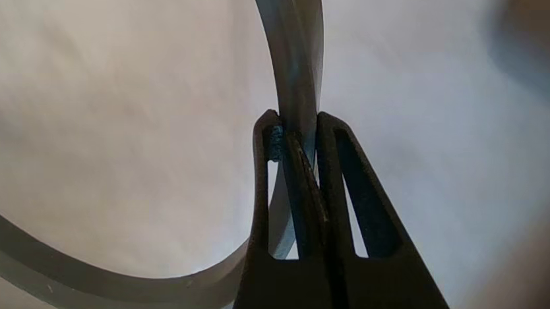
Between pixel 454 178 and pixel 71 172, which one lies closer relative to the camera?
pixel 71 172

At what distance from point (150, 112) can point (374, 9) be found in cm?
18.5

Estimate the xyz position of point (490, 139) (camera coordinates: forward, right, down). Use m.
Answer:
(0.458, 0.234, -0.017)

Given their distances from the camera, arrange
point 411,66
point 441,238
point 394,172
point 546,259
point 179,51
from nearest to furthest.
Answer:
point 179,51, point 411,66, point 394,172, point 441,238, point 546,259

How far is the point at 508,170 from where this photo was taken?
0.51 meters

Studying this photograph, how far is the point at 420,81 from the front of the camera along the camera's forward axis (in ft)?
1.23

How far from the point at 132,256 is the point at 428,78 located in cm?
32.4

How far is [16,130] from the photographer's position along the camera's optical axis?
297 mm

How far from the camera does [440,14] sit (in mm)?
336

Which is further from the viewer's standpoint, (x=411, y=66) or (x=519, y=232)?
(x=519, y=232)

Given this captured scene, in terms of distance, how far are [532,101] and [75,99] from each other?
1.424 feet

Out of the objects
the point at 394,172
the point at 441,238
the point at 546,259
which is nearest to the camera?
the point at 394,172

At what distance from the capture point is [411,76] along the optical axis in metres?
0.37

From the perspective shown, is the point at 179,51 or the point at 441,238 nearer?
the point at 179,51

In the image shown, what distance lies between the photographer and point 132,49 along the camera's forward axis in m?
0.28

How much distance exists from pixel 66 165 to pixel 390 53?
0.892ft

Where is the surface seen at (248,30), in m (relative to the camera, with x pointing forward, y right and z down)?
(0.298, -0.018, -0.088)

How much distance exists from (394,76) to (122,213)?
0.27 m

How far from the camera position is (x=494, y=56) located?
371 mm

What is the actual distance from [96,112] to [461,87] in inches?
12.54

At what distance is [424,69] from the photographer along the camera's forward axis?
0.37 metres

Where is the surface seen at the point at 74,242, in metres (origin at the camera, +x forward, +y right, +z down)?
(0.382, -0.179, 0.079)

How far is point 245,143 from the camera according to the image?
0.36 m
